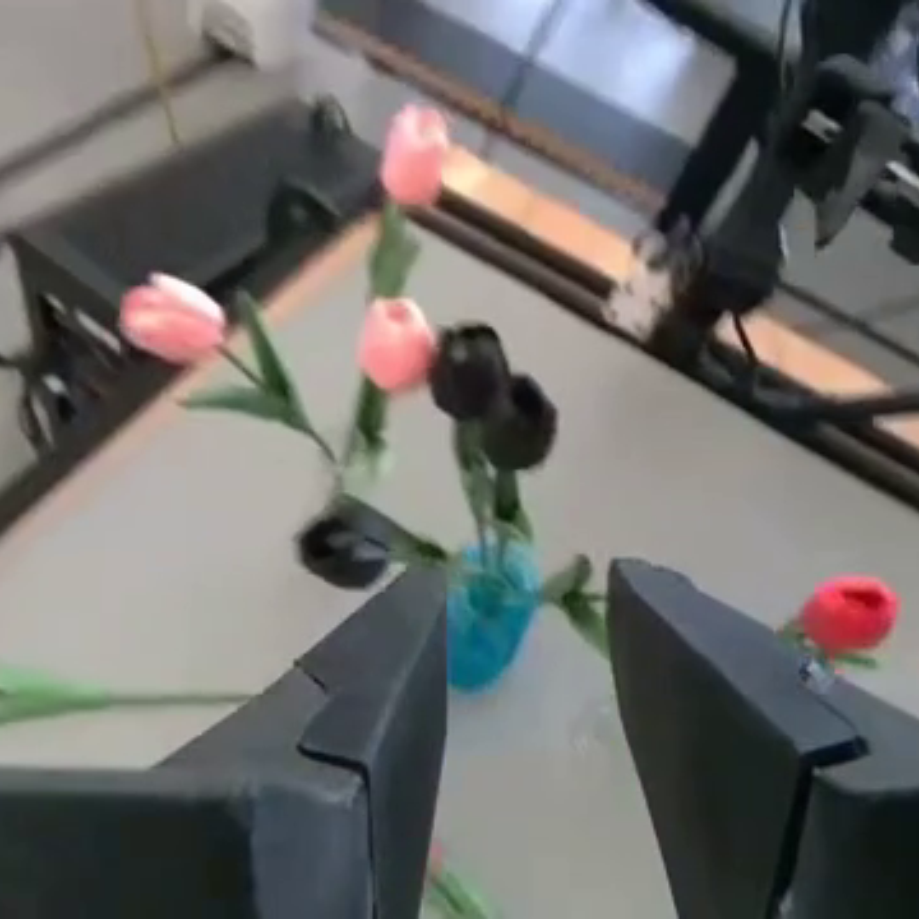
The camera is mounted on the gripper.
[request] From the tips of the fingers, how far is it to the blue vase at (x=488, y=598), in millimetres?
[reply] 419
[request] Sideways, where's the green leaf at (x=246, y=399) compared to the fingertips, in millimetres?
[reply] 118 to the left
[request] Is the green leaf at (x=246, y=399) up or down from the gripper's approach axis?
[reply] down
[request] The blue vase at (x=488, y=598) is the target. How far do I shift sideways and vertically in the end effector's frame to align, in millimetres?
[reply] 11 to the right / 201 down
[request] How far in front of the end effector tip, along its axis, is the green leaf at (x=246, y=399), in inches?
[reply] 12.4
